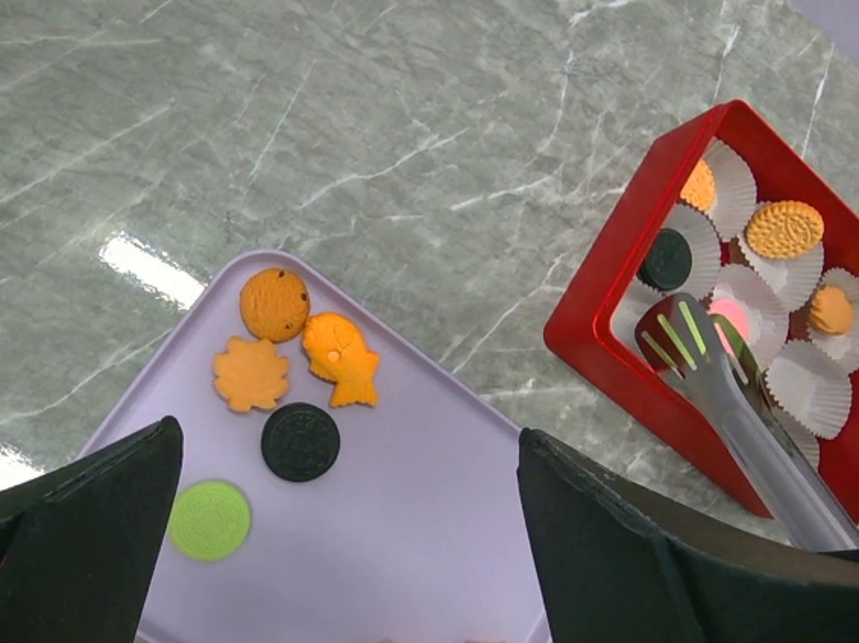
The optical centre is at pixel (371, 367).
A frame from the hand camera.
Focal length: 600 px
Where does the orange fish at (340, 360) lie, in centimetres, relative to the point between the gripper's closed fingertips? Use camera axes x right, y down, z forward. [-1.2, -2.2, 20.0]
